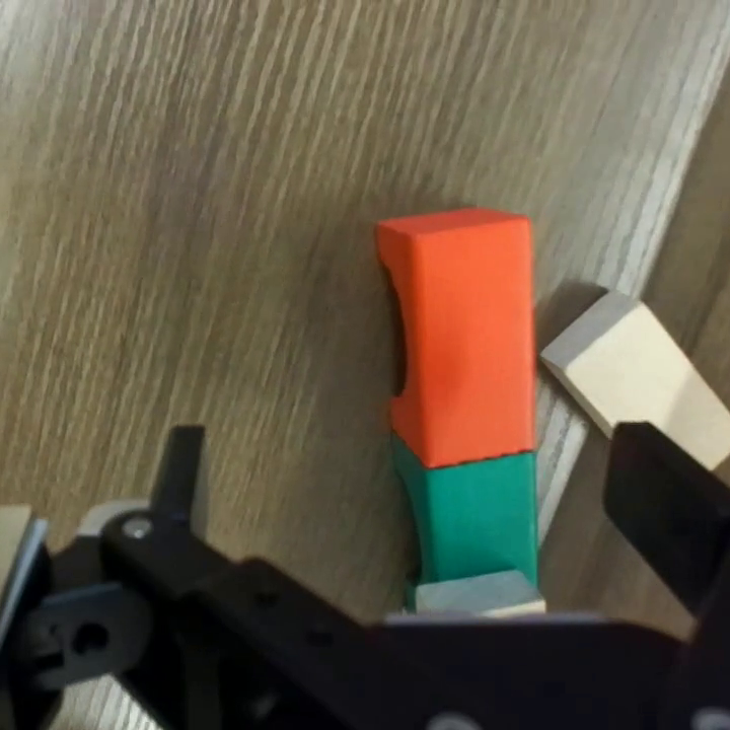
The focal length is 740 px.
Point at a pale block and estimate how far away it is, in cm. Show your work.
Pixel: (644, 380)
Edge pixels: (576, 315), (714, 468)
Size in the image = √((714 - 576)² + (468 - 315)²) = 206 px
Physical size ≈ 6.4 cm
Depth = focal length · physical size / size in the image = 740 · 6.4 / 206 = 23.0 cm
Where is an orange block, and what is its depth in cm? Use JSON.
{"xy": [471, 334], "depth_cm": 18.1}
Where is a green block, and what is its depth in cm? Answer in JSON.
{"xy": [483, 506], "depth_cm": 19.5}
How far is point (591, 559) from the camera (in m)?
0.243
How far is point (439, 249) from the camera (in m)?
0.174
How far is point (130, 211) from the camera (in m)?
0.189
